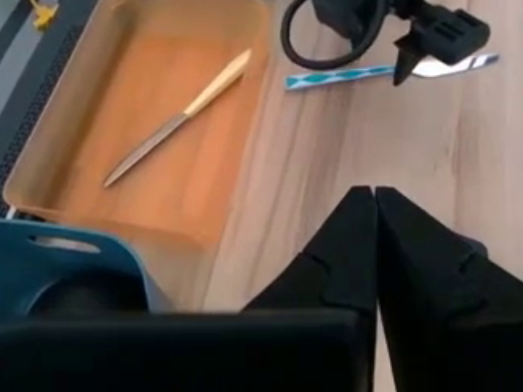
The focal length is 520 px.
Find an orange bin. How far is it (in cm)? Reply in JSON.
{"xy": [165, 37], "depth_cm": 60.0}
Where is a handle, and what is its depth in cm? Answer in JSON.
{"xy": [232, 72], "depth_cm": 55.1}
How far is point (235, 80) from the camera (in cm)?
56.2
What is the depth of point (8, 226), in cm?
37.6
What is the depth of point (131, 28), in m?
0.594
